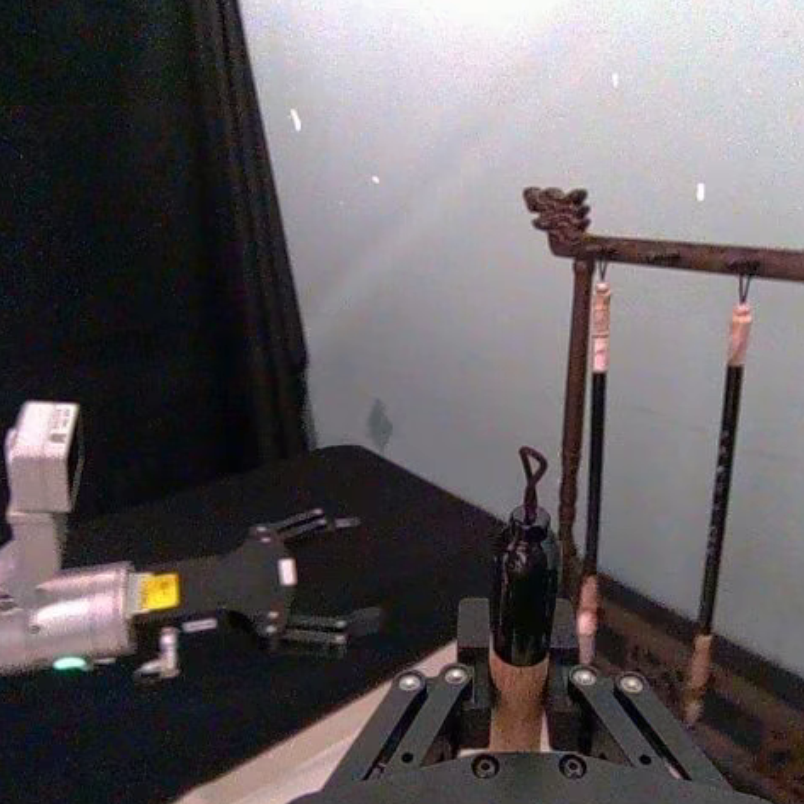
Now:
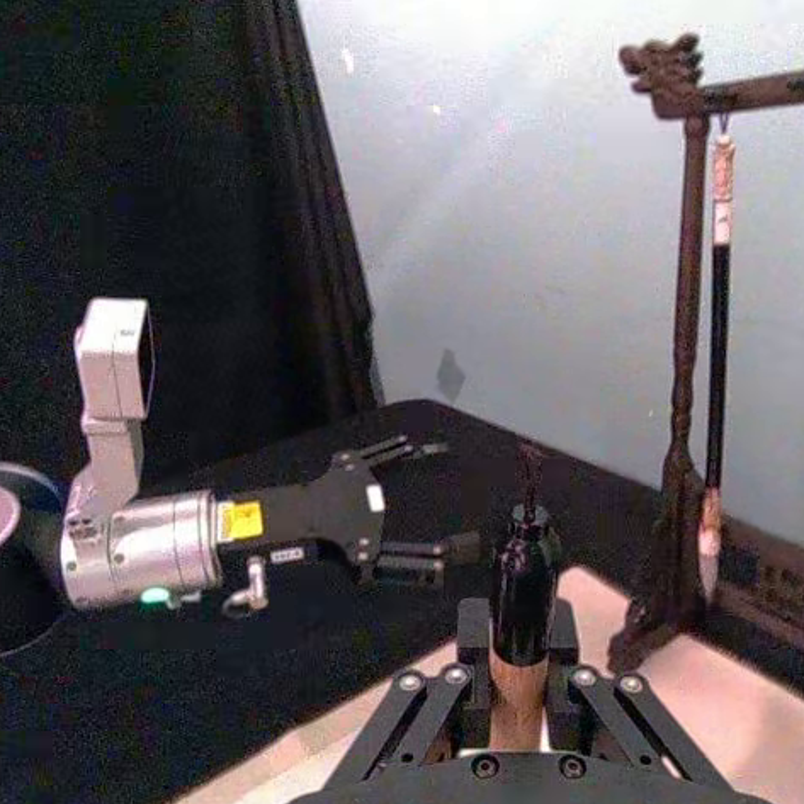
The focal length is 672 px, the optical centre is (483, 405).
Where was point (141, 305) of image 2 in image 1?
[72, 408]
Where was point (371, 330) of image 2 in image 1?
[306, 372]
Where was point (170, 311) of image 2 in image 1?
[104, 350]
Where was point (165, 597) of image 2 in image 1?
[79, 663]
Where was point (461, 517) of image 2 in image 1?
[377, 572]
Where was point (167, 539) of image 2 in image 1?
[84, 611]
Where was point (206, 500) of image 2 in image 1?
[125, 572]
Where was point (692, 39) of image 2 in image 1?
[582, 194]
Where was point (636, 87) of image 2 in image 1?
[537, 223]
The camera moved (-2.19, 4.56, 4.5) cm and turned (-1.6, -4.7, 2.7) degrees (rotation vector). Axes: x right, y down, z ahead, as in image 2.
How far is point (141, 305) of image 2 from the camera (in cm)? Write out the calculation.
Same point in image 1: (72, 408)
Lens distortion: small
With the camera's turn undone = (72, 408) rotated by (1.6, 4.7, -2.7) degrees = (144, 407)
Shift in y = 407 - 305 = 102 px
Pixels from centre = 407 - 405 = 2 px
Depth = (focal length · move down - pixels from centre · move ahead) / shift = (672 · 4.56 - 2 · 4.5) / 102 = (3064.32 - 9) / 102 = 3055.32 / 102 = 30.0 cm
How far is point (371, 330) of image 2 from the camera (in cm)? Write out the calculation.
Same point in image 1: (306, 372)
Lens distortion: small
With the camera's turn undone = (306, 372) rotated by (1.6, 4.7, -2.7) degrees = (362, 361)
Shift in y = 361 - 330 = 31 px
Pixels from centre = 361 - 405 = -44 px
Depth = (focal length · move down - pixels from centre · move ahead) / shift = (672 · 4.56 - (-44) · 4.5) / 31 = (3064.32 - (-198)) / 31 = 3262.32 / 31 = 105.2 cm
